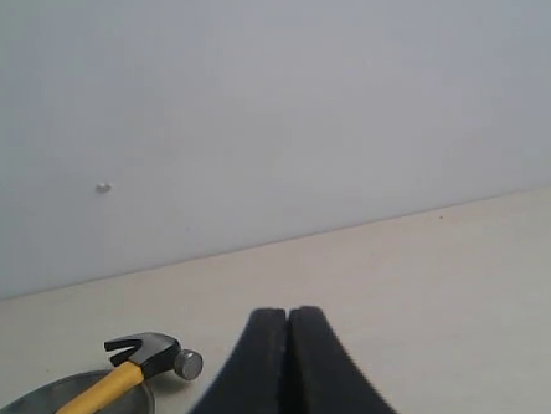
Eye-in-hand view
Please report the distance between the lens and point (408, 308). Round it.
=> 55 centimeters
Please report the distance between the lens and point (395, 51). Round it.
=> 63 centimeters
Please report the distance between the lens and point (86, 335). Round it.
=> 72 centimeters
